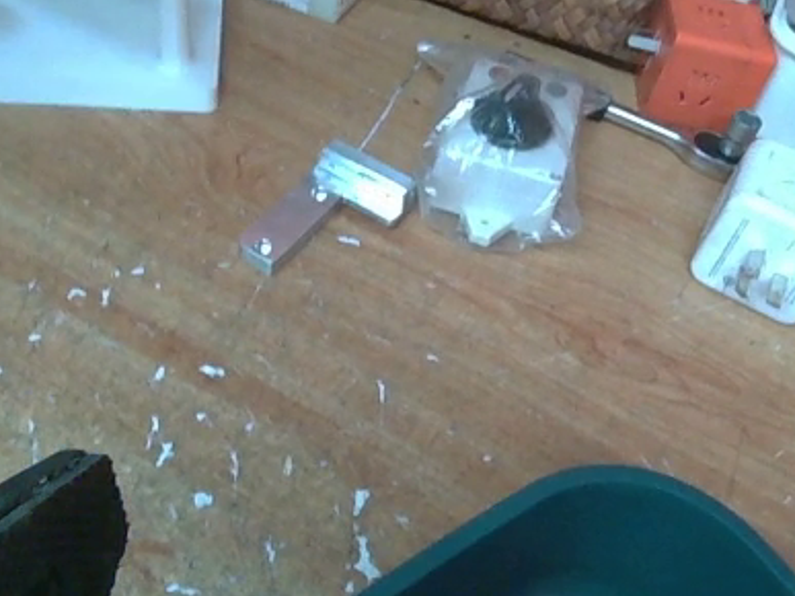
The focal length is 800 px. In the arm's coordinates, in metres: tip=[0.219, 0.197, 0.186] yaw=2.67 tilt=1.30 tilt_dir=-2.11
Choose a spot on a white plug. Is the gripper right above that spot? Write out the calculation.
White plug: at (777, 231)
Where the gripper would land: below the image
Offset right in the image ≈ 0.152 m
Offset up in the image ≈ 0.199 m
Image right, in the arm's axes = (cos(yaw), sin(yaw)) = (cos(2.67), sin(2.67)) = (-0.891, 0.454)
Image up, in the arm's axes = (-sin(yaw), cos(yaw)) = (-0.454, -0.891)
Move = offset right * image right + offset up * image up = 0.152 * (-0.891, 0.454) + 0.199 * (-0.454, -0.891) = (-0.226, -0.108) m
Target = tip + move = (0.219, 0.197) + (-0.226, -0.108) = (-0.007, 0.089) m
Distance to move = sqrt((-0.226)^2 + (-0.108)^2) = 0.250 m
Lined up (within 0.02 m)? 0.250 >= 0.02, so no
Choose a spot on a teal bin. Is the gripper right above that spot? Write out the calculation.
Teal bin: at (596, 584)
Where the gripper would land: below the image
Offset right in the image ≈ 0.071 m
Offset up in the image ≈ 0.057 m
Image right, in the arm's axes = (cos(yaw), sin(yaw)) = (cos(2.67), sin(2.67)) = (-0.891, 0.454)
Image up, in the arm's axes = (-sin(yaw), cos(yaw)) = (-0.454, -0.891)
Move = offset right * image right + offset up * image up = 0.071 * (-0.891, 0.454) + 0.057 * (-0.454, -0.891) = (-0.089, -0.019) m
Target = tip + move = (0.219, 0.197) + (-0.089, -0.019) = (0.130, 0.178) m
Distance to move = sqrt((-0.089)^2 + (-0.019)^2) = 0.091 m
Lined up (within 0.02 m)? 0.091 >= 0.02, so no
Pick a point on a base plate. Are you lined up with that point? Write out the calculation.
Base plate: at (31, 29)
Where the gripper would land: below the image
Offset right in the image ≈ -0.195 m
Offset up in the image ≈ 0.289 m
Image right, in the arm's axes = (cos(yaw), sin(yaw)) = (cos(2.67), sin(2.67)) = (-0.891, 0.454)
Image up, in the arm's axes = (-sin(yaw), cos(yaw)) = (-0.454, -0.891)
Move = offset right * image right + offset up * image up = -0.195 * (-0.891, 0.454) + 0.289 * (-0.454, -0.891) = (0.043, -0.346) m
Target = tip + move = (0.219, 0.197) + (0.043, -0.346) = (0.262, -0.149) m
Distance to move = sqrt(0.043^2 + (-0.346)^2) = 0.349 m
Lined up (within 0.02 m)? 0.349 >= 0.02, so no
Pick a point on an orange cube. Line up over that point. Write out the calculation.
Orange cube: at (709, 70)
Where the gripper would land: below the image
Offset right in the image ≈ 0.149 m
Offset up in the image ≈ 0.326 m
Image right, in the arm's axes = (cos(yaw), sin(yaw)) = (cos(2.67), sin(2.67)) = (-0.891, 0.454)
Image up, in the arm's axes = (-sin(yaw), cos(yaw)) = (-0.454, -0.891)
Move = offset right * image right + offset up * image up = 0.149 * (-0.891, 0.454) + 0.326 * (-0.454, -0.891) = (-0.281, -0.223) m
Target = tip + move = (0.219, 0.197) + (-0.281, -0.223) = (-0.062, -0.026) m
Distance to move = sqrt((-0.281)^2 + (-0.223)^2) = 0.359 m
Lined up before the move (within 0.02 m)? 0.359 >= 0.02, so no
